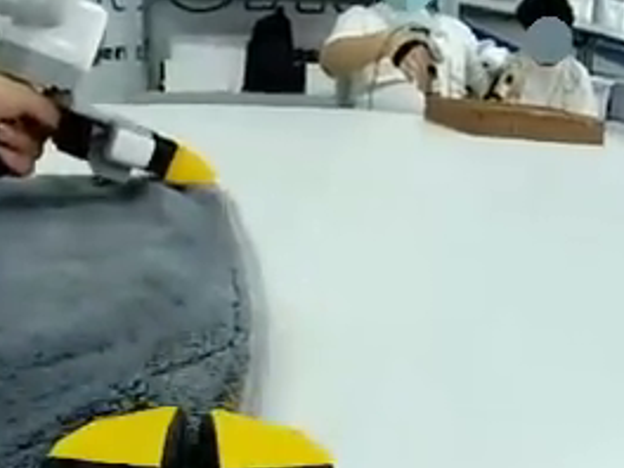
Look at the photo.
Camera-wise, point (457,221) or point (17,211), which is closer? Point (17,211)
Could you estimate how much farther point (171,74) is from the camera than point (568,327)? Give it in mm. About 2004 millimeters
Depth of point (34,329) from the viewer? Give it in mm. About 152 millimeters
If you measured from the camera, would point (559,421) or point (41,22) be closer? Point (559,421)
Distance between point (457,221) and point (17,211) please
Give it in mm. About 298 millimeters
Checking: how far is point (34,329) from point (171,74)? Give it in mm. About 2273 millimeters
